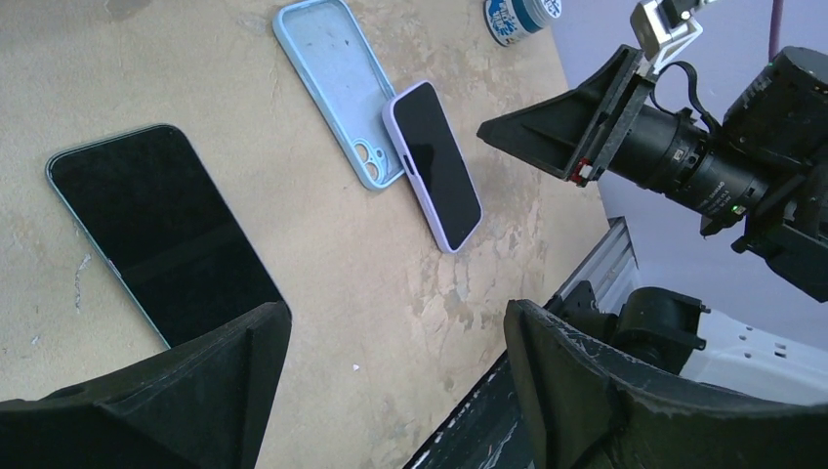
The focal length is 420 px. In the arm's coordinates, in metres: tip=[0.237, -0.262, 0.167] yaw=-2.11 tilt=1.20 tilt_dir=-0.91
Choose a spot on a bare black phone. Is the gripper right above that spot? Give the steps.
Bare black phone: pixel (130, 181)
Going straight down, the gripper lands at: (232, 318)
Offset right in the image ≈ -0.065 m
Offset up in the image ≈ 0.070 m
Image right, in the arm's axes = (cos(yaw), sin(yaw)) = (cos(-2.11), sin(-2.11)) = (-0.513, -0.858)
Image up, in the arm's axes = (-sin(yaw), cos(yaw)) = (0.858, -0.513)
Move = offset right * image right + offset up * image up = -0.065 * (-0.513, -0.858) + 0.070 * (0.858, -0.513) = (0.093, 0.020) m
New position = tip + move = (0.237, -0.262) + (0.093, 0.020) = (0.330, -0.242) m
Length of the move = sqrt(0.093^2 + 0.020^2) = 0.095 m
Lined up (within 0.02 m)? 0.095 >= 0.02, so no
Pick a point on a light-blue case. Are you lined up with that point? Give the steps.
Light-blue case: pixel (320, 36)
Going straight down, the gripper lands at: (232, 318)
Offset right in the image ≈ 0.041 m
Offset up in the image ≈ 0.218 m
Image right, in the arm's axes = (cos(yaw), sin(yaw)) = (cos(-2.11), sin(-2.11)) = (-0.513, -0.858)
Image up, in the arm's axes = (-sin(yaw), cos(yaw)) = (0.858, -0.513)
Move = offset right * image right + offset up * image up = 0.041 * (-0.513, -0.858) + 0.218 * (0.858, -0.513) = (0.166, -0.147) m
New position = tip + move = (0.237, -0.262) + (0.166, -0.147) = (0.403, -0.409) m
Length of the move = sqrt(0.166^2 + (-0.147)^2) = 0.222 m
Lined up (within 0.02 m)? 0.222 >= 0.02, so no
